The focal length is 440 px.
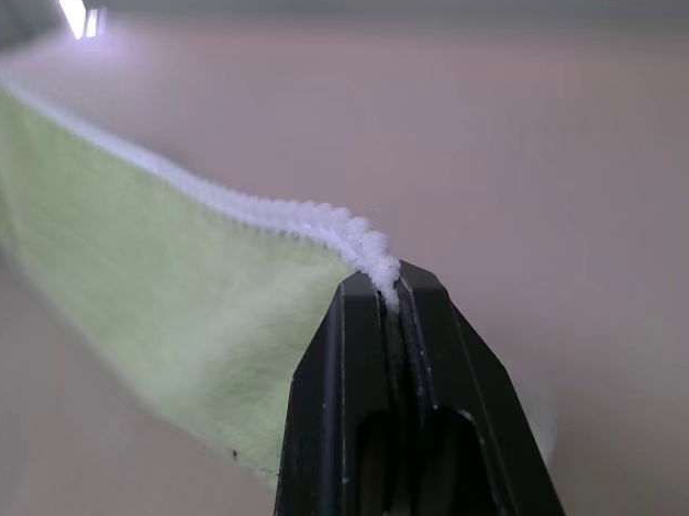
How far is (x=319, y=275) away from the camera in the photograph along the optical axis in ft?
0.339

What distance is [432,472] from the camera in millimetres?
61

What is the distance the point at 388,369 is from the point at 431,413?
0.035 feet

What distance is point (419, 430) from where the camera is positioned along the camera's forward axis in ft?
0.200

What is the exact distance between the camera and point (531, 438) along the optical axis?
0.058 meters

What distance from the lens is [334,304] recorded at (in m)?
0.074

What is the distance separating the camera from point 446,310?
72mm

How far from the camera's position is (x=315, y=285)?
0.104 meters

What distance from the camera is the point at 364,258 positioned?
94 mm

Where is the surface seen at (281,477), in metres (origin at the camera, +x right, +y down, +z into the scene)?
(-0.008, 0.028, 0.055)

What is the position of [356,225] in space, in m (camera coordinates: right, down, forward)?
(0.003, -0.007, 0.097)

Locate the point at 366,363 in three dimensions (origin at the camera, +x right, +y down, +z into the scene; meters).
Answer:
(0.003, 0.015, 0.062)

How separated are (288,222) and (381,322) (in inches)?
1.73

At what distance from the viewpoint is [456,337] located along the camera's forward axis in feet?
0.220
